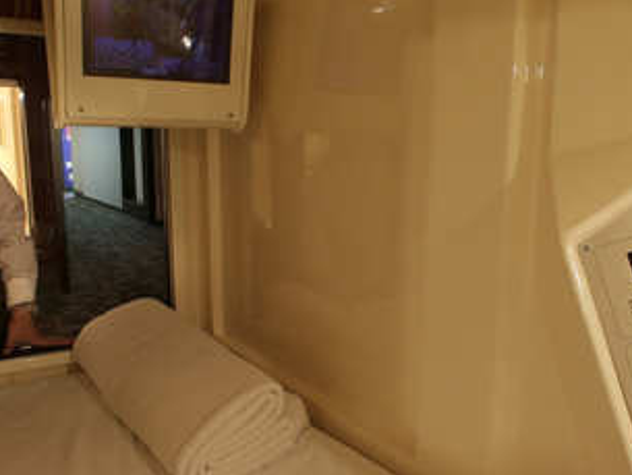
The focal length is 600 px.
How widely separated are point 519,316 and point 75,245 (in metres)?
1.51

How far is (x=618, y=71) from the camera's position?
0.78 metres

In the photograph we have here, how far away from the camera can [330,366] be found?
55.2 inches

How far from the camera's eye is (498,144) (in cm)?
93

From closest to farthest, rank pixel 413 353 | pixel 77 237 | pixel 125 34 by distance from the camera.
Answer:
pixel 413 353 → pixel 125 34 → pixel 77 237

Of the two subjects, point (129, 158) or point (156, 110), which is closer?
point (156, 110)

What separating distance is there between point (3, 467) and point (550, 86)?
4.07 feet

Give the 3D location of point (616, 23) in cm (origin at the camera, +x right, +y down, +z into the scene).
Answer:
(39, -27, 78)

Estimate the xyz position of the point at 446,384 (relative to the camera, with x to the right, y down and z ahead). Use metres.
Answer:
(0.24, 0.27, 1.06)

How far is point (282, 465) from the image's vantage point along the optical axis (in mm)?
1222

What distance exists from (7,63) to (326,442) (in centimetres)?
136

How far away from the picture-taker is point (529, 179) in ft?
2.97

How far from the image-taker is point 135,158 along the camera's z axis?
6.66 feet

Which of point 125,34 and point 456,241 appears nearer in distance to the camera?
point 456,241

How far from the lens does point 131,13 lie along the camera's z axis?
1.38m

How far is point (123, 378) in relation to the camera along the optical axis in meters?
1.43

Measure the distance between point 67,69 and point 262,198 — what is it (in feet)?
1.86

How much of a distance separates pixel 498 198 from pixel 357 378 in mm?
553

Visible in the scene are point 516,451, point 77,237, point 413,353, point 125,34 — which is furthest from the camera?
point 77,237

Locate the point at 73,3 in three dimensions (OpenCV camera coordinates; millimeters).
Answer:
(-499, -481, 1312)

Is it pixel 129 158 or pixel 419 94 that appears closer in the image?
pixel 419 94

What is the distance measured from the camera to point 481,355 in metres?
0.99

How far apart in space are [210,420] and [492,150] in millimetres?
718
